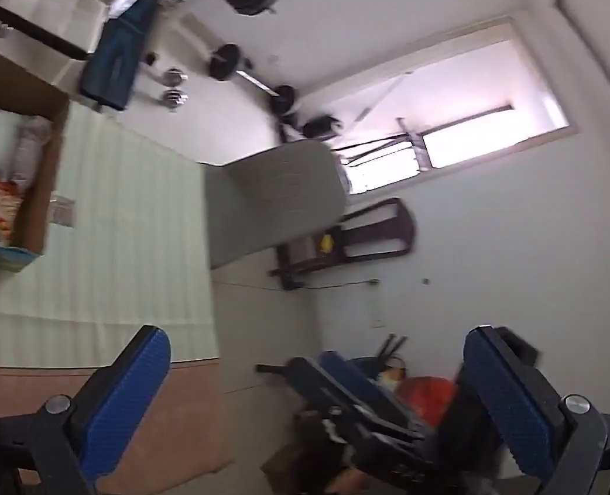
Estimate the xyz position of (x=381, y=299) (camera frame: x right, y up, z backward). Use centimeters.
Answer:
(58.3, -40.7, -271.2)

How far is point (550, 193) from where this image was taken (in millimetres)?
2206

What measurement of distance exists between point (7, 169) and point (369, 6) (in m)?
2.940

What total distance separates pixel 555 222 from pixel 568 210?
0.143 m

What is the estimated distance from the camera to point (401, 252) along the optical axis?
8.811ft

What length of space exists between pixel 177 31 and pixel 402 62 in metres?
1.998

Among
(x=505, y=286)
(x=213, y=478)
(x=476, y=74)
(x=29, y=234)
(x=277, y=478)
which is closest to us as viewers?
(x=29, y=234)

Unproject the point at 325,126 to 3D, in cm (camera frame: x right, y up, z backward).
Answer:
(20.1, 118.0, -337.4)

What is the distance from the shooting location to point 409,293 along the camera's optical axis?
262.2 centimetres

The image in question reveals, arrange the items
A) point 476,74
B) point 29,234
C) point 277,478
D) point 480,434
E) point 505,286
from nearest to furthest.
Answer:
point 480,434
point 29,234
point 277,478
point 505,286
point 476,74

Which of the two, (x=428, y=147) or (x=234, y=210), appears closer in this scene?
(x=234, y=210)

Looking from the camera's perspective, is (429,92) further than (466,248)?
Yes

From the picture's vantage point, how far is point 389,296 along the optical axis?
2.693 metres

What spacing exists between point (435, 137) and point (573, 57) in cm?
152.3

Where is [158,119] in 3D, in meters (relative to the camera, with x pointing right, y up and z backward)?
(-0.868, 0.738, -1.907)

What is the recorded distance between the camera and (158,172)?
754 millimetres

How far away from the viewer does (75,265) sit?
1.685ft

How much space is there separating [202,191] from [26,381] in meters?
0.629

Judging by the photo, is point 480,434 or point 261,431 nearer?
point 480,434

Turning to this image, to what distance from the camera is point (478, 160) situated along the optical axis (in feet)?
8.300

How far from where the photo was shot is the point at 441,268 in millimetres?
2551

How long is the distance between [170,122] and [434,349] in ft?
7.717

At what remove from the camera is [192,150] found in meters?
2.158
